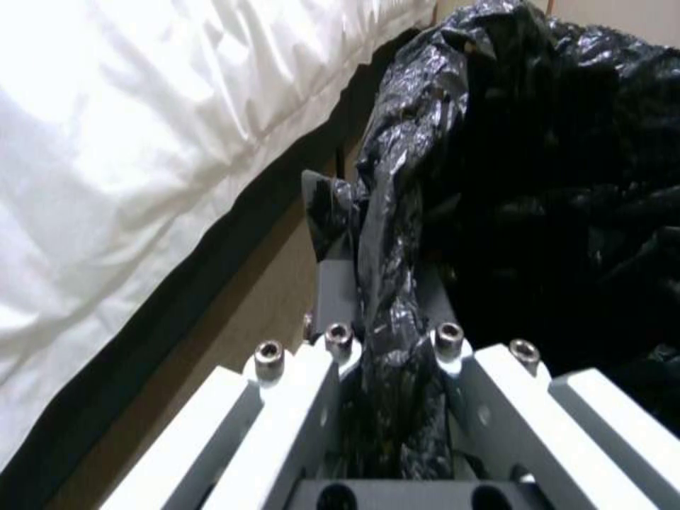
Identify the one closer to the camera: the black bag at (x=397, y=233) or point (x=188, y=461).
point (x=188, y=461)
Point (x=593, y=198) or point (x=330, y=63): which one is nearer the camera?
point (x=593, y=198)
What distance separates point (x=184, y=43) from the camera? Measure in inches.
12.8 inches
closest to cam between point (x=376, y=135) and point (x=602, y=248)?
point (x=376, y=135)
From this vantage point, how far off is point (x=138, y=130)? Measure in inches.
11.4 inches
